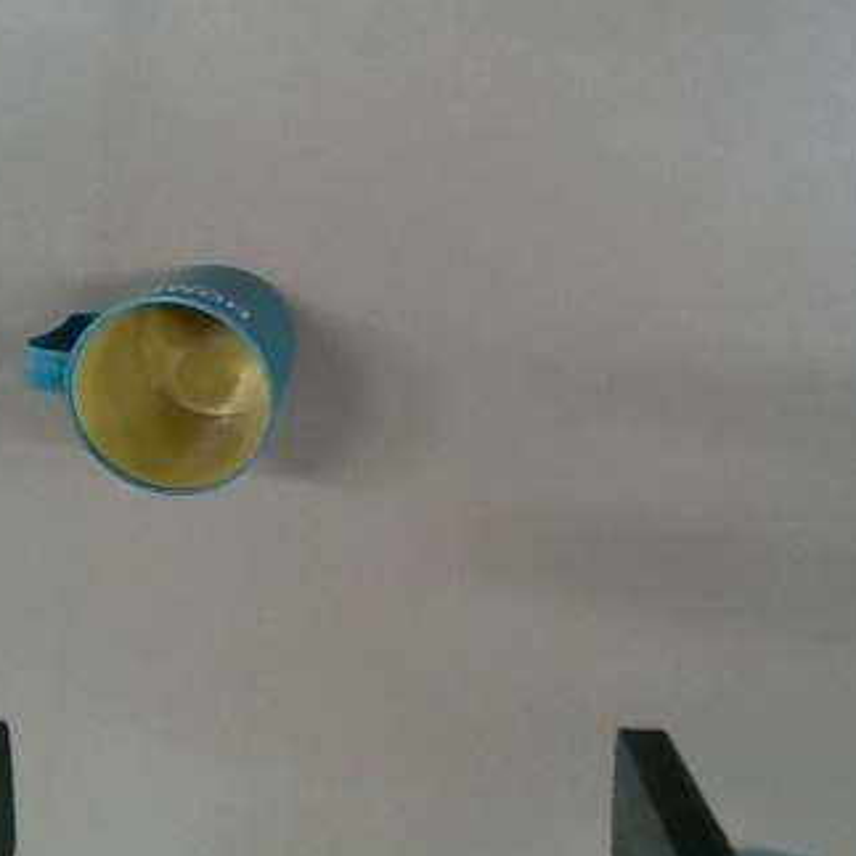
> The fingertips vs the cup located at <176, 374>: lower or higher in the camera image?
lower
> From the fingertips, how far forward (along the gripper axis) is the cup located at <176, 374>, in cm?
33.5 centimeters
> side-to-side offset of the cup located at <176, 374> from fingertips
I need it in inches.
3.5 inches left
